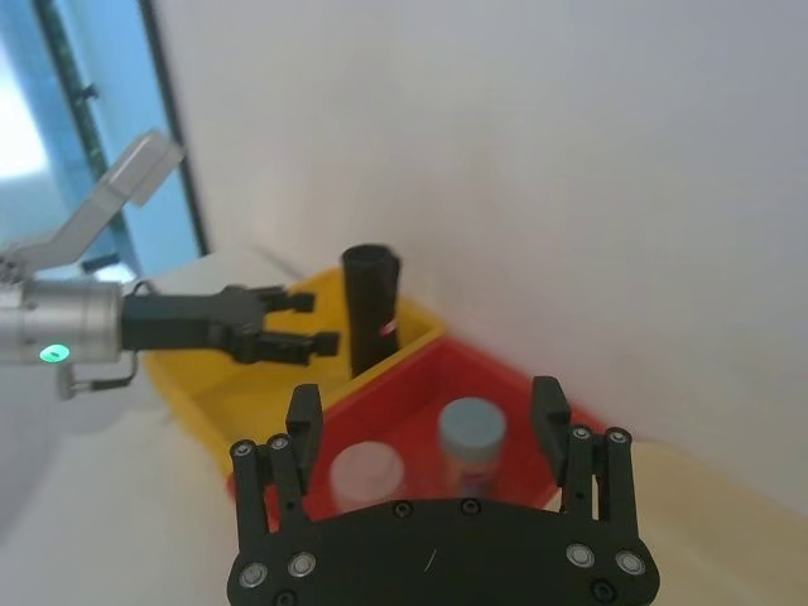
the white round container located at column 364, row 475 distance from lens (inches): 13.3
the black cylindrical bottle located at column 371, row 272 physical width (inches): 1.7
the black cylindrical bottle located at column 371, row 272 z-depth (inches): 16.4
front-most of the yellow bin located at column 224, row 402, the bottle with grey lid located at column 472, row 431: bottle with grey lid
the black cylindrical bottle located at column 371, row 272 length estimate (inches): 4.4
